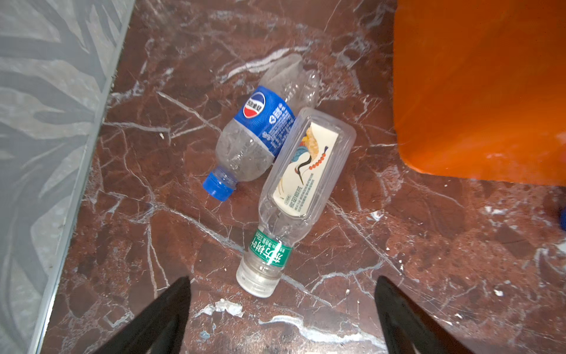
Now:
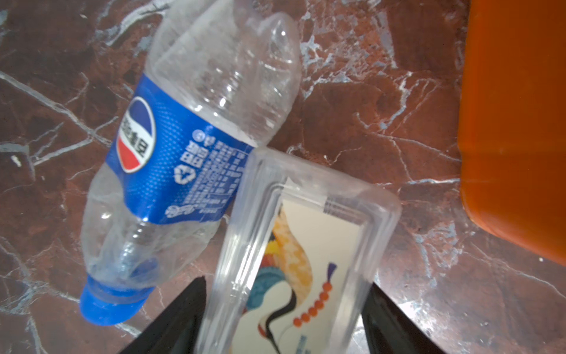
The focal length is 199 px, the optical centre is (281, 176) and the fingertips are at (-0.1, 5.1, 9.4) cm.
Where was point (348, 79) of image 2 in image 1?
[338, 98]
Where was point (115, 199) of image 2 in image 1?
[240, 130]
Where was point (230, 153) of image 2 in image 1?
[288, 117]
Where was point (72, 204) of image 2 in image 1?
[188, 158]
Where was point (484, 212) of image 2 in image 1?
[407, 154]
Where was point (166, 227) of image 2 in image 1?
[260, 141]
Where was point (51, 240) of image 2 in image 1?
[171, 178]
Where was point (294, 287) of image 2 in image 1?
[311, 154]
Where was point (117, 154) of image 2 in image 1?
[244, 114]
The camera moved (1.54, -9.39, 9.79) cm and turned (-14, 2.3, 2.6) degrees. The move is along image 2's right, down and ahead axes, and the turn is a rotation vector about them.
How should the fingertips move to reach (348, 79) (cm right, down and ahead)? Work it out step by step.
Match in image 1: (338, 98)
Lens distortion: small, but non-square pixels can throw off triangulation
Depth by eye ≈ 11.7 cm
Right of the camera ≈ 3.9 cm
Down from the camera ≈ -5.3 cm
Offset = (right, down, depth) - fingertips = (3.9, -5.3, 11.7) - (-0.1, 5.1, 9.4) = (4.0, -10.4, 2.3) cm
Between the fingers? no
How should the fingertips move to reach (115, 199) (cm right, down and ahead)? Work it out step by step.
Match in image 1: (240, 130)
Lens distortion: small, but non-square pixels can throw off triangulation
Depth by eye ≈ 7.9 cm
Right of the camera = (x - centre x) × depth / focal length = (115 - 281) × 7.9 / 199 = -6.6 cm
Down from the camera = (y - centre y) × depth / focal length = (199 - 176) × 7.9 / 199 = 0.9 cm
Offset = (right, down, depth) - fingertips = (-6.6, 0.9, 7.9) - (-0.1, 5.1, 9.4) = (-6.5, -4.2, -1.5) cm
Between the fingers? no
